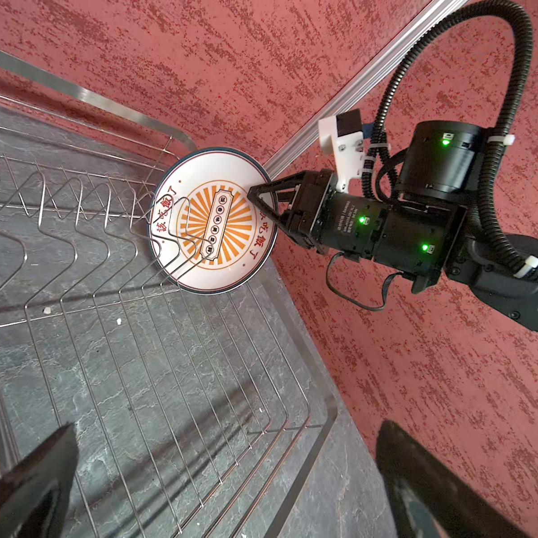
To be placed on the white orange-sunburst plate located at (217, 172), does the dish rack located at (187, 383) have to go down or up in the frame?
up
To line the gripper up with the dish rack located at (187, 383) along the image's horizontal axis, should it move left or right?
left
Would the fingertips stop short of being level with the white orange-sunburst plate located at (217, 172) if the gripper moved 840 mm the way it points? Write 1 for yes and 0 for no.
0
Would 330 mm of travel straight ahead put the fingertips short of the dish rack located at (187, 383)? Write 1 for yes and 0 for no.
0
